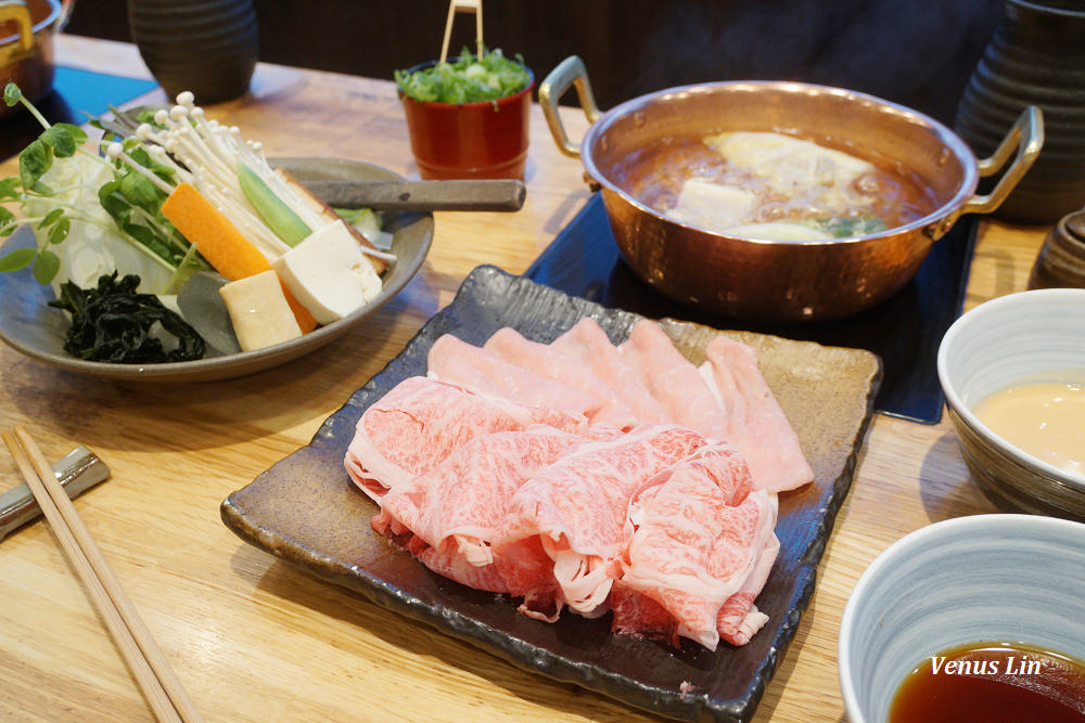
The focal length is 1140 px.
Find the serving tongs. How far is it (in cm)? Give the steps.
Location: (420, 194)
Edge pixels: (298, 181), (526, 194)
Span in pixels = √((526 - 298)² + (194 - 181)²) = 228 px
Physical span ≈ 12.2 cm
Depth = focal length · physical span / span in pixels = 1140 · 12.2 / 228 = 61.0 cm
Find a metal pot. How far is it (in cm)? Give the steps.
Location: (774, 260)
Edge pixels: (587, 178), (995, 204)
Span in pixels = √((995 - 587)² + (204 - 178)²) = 409 px
Physical span ≈ 21.0 cm
Depth = focal length · physical span / span in pixels = 1140 · 21.0 / 409 = 58.5 cm
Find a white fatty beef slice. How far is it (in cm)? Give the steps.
Location: (431, 430)
Edge pixels: (346, 452), (581, 420)
Span in pixels = √((581 - 346)² + (452 - 420)²) = 237 px
Physical span ≈ 10.1 cm
Depth = focal length · physical span / span in pixels = 1140 · 10.1 / 237 = 48.6 cm
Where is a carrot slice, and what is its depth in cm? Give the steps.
Location: (222, 243)
Edge pixels: (169, 194), (315, 327)
Span in pixels = √((315 - 169)² + (327 - 194)²) = 197 px
Physical span ≈ 9.6 cm
Depth = focal length · physical span / span in pixels = 1140 · 9.6 / 197 = 55.6 cm
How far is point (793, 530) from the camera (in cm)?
46.7
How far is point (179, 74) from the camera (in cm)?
84.7
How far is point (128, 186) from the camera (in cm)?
57.0
